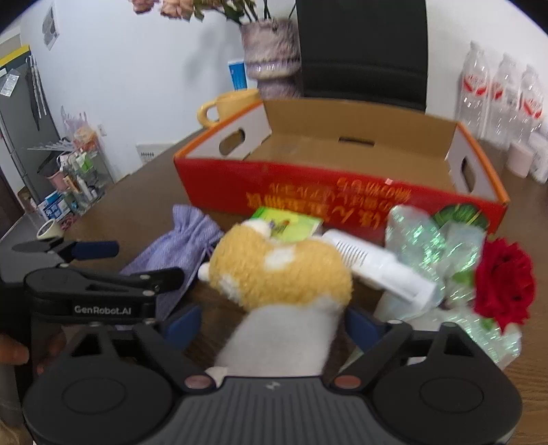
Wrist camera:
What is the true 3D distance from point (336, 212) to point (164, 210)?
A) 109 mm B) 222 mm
B)
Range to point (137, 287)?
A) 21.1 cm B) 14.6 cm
B)
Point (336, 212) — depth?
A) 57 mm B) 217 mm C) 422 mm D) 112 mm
B)
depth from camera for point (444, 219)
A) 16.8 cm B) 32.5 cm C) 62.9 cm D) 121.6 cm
A)
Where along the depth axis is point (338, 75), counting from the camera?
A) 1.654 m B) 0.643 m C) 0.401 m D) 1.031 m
C)
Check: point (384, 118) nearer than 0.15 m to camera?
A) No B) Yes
A)
